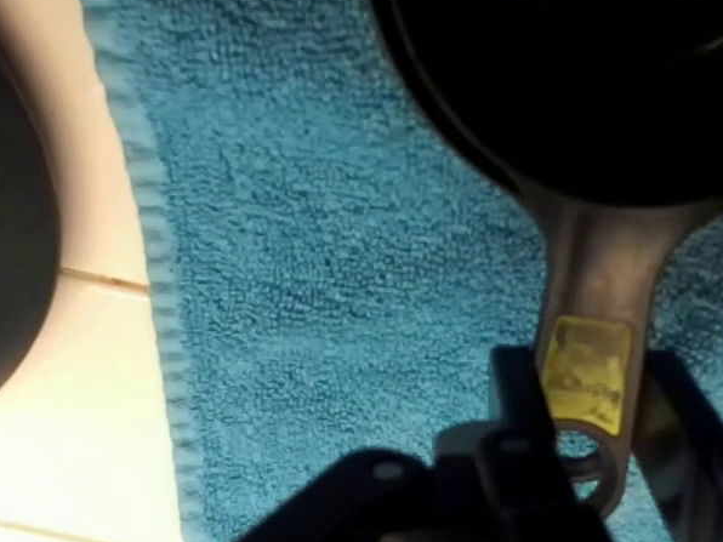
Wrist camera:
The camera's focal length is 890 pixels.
Let me know whether pixel (639, 435) is farther from the camera than 100 millimetres. Return a boolean. True
Next, the distance between pixel (450, 383) and the yellow label at (588, 371). Spell it out. Seventy-one millimetres
Tell me how far into the scene the yellow label at (588, 371) sits, measured from the camera. Spell it out. One hundred fifty-nine millimetres
Which is closer to where the photo was taken from, pixel (319, 95) or pixel (215, 434)? Pixel (319, 95)
What's the camera depth reading for pixel (78, 171)? Spell it out. Two hundred seventeen millimetres
Checking: how far is pixel (319, 95) from pixel (215, 434)? Spell it out. One hundred ten millimetres
